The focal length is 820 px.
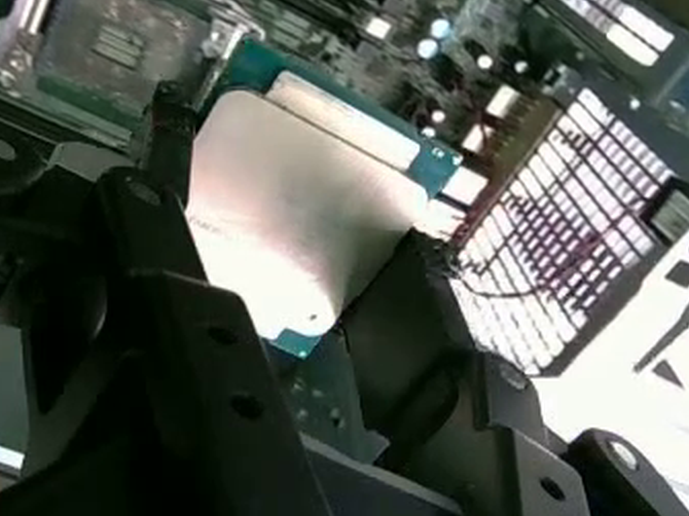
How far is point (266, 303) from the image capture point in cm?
15.5

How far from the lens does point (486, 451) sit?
10.2cm

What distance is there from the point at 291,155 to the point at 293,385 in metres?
0.242

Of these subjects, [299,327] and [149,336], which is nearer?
[149,336]

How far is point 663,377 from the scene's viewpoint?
17.31 inches

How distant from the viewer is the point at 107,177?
0.106 m

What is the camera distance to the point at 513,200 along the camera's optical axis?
33.9cm

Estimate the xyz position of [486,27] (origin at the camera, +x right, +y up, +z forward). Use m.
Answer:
(0.057, 0.094, 0.345)

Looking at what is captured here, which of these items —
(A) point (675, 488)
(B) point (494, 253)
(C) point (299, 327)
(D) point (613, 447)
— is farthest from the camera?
(A) point (675, 488)

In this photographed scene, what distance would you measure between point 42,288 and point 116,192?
16 mm

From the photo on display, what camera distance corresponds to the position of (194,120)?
5.37 inches

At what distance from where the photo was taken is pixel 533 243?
12.29 inches

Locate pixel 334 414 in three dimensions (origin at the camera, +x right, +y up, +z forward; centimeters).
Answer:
(-0.5, -6.4, 33.9)

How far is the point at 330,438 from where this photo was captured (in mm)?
330

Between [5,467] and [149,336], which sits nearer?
[149,336]

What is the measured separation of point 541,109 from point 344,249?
0.698 ft

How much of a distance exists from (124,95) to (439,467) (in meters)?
0.267

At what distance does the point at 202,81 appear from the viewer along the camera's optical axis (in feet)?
1.108

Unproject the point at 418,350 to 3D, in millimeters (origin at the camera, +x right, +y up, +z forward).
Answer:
(12, -15, 136)

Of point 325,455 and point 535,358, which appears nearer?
point 325,455

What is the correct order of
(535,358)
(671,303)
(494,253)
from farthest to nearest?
(494,253) → (535,358) → (671,303)

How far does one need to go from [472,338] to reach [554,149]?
0.210 metres

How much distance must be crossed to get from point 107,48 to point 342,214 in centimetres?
21.7
